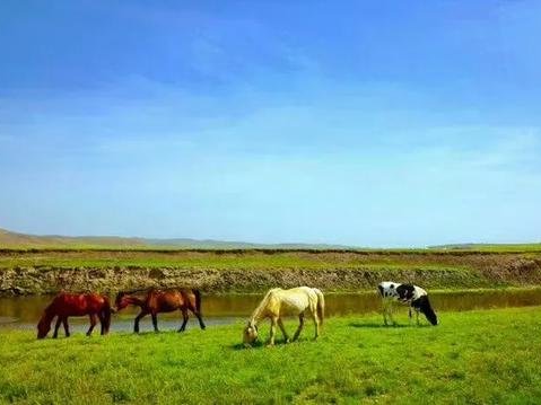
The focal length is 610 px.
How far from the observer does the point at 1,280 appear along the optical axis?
51.7 metres

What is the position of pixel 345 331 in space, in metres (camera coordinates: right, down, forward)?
(2.84, 4.91, 23.02)

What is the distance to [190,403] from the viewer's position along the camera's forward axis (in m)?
13.2

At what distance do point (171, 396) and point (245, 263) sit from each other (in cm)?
4906

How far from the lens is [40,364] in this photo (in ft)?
56.0

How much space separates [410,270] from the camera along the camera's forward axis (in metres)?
61.5

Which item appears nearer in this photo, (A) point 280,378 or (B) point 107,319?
(A) point 280,378

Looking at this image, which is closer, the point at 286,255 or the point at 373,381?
the point at 373,381

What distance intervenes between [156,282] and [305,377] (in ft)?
135

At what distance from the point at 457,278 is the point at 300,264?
1630 centimetres

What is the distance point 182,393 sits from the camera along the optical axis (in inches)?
545

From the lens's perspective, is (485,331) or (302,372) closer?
(302,372)

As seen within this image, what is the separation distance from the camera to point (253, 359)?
16900 millimetres

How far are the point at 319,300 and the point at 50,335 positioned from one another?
1194cm

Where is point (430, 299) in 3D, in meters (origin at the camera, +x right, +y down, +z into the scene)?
(13.10, 7.94, 49.06)

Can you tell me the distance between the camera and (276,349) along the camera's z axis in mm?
18559

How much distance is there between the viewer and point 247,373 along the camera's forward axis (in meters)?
15.2

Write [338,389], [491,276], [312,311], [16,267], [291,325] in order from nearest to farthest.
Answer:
1. [338,389]
2. [312,311]
3. [291,325]
4. [16,267]
5. [491,276]

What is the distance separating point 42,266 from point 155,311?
3289 centimetres

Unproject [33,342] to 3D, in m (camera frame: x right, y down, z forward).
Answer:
(-8.49, 5.03, 22.21)

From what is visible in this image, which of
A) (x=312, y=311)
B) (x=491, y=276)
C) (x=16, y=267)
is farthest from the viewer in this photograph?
(x=491, y=276)

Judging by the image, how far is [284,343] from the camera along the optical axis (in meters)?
19.9

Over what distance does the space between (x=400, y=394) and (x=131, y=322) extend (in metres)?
22.5
